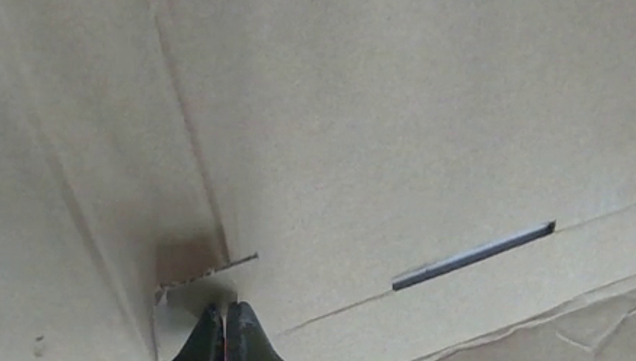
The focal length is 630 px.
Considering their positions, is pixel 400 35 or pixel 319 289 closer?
pixel 400 35

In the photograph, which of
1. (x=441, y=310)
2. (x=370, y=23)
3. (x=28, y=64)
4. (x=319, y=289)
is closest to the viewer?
(x=28, y=64)

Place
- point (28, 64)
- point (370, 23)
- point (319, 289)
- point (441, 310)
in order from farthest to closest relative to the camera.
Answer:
point (441, 310)
point (319, 289)
point (370, 23)
point (28, 64)

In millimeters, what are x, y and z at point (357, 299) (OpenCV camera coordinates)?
(10, 33, 174)

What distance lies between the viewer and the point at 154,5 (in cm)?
12.1

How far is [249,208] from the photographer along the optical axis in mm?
149

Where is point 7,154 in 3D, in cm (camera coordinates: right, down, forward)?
(-6.4, -0.6, 12.2)

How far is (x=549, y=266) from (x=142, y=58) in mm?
135

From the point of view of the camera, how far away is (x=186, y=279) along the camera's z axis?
0.151 meters

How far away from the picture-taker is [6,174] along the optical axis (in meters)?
0.123

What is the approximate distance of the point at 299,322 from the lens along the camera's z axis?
17.1cm

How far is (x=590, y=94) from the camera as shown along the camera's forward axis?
172 mm

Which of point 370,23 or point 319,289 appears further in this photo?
point 319,289

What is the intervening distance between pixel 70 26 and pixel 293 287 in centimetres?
8.5

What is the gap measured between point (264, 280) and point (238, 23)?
65mm

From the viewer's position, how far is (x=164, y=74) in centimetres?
12.8

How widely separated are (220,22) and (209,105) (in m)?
0.017

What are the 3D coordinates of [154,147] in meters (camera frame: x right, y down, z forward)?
(-0.036, -0.007, 0.133)

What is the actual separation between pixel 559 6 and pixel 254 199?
83 millimetres

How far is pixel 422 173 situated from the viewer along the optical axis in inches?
6.42

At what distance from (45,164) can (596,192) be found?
14.8cm

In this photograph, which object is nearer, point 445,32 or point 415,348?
point 445,32

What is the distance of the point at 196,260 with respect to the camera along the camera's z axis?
0.150m
